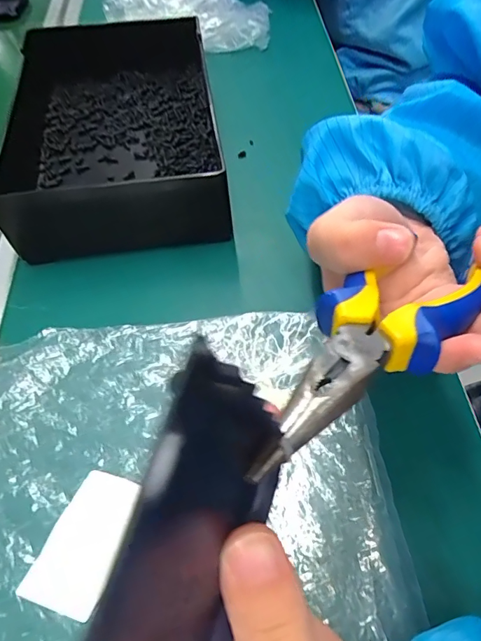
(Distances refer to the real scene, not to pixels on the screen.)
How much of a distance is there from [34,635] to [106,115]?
0.436 meters

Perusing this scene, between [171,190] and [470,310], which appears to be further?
[171,190]

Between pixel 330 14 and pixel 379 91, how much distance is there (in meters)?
0.126

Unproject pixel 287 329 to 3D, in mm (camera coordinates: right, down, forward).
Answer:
(34, 13, 307)

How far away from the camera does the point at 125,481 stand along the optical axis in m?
0.247

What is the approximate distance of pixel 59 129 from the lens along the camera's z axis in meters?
0.479

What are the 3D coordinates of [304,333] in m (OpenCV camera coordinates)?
(0.046, 0.015, 0.302)

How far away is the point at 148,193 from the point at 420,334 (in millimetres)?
241

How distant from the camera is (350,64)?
78.8 cm

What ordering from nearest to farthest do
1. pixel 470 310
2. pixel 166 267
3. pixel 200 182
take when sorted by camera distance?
pixel 470 310, pixel 200 182, pixel 166 267

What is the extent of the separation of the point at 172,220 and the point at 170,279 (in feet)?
0.137

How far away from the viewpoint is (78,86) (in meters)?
0.520

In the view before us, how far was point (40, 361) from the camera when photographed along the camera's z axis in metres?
0.307

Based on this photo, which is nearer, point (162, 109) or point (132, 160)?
point (132, 160)

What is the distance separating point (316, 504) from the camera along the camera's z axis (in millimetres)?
227

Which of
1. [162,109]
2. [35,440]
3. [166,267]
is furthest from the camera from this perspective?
[162,109]

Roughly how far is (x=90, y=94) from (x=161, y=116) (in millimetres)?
83

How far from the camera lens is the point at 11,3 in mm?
707

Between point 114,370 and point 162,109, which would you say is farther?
point 162,109

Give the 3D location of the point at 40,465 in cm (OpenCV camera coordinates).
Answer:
(-11.2, 8.9, 26.1)

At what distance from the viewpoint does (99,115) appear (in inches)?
19.27

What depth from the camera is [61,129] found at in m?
0.481

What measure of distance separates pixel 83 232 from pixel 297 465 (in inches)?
9.06
